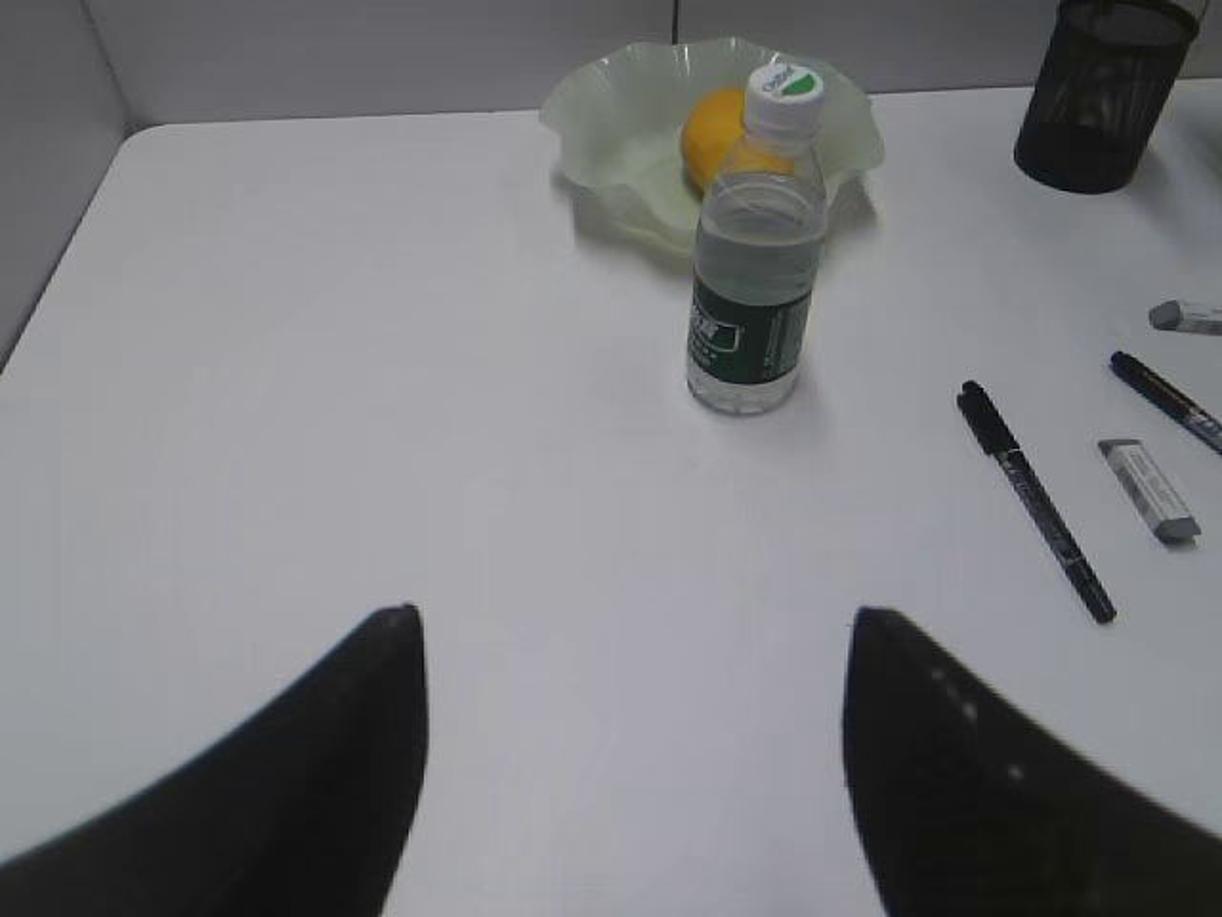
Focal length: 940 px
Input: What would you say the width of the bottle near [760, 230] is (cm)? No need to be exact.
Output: 5 centimeters
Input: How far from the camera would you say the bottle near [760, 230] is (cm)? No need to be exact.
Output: 39 centimeters
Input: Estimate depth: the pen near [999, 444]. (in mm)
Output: 463 millimeters
